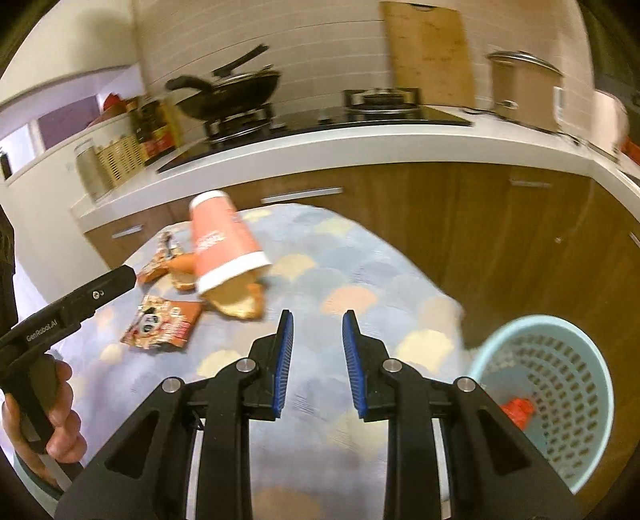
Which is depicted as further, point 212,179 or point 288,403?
point 212,179

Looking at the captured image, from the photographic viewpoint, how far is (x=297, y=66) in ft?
2.273

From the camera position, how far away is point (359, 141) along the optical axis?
35.7 centimetres

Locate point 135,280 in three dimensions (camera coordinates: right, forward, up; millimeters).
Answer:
(-133, 142, -15)

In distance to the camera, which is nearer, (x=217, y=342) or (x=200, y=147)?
(x=217, y=342)

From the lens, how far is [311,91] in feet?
2.492

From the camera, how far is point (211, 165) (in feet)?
1.265

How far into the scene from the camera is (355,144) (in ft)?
1.185

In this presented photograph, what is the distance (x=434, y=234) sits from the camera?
48.1cm

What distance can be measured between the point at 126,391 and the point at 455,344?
0.368 meters

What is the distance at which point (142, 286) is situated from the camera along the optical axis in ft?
1.060

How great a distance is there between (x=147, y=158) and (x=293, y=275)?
816 millimetres

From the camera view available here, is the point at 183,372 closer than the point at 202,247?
Yes

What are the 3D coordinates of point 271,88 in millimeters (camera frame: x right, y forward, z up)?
(-128, 540, 464)

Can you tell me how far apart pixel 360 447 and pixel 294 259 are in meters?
0.232

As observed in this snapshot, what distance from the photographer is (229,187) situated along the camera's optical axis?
42.4 centimetres

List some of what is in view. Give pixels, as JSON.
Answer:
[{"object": "light blue basket", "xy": [560, 400]}, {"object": "pot", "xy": [524, 88]}, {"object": "red scrap", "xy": [518, 412]}, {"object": "cutting board", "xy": [428, 52]}]

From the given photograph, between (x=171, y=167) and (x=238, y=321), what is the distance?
17.30 inches
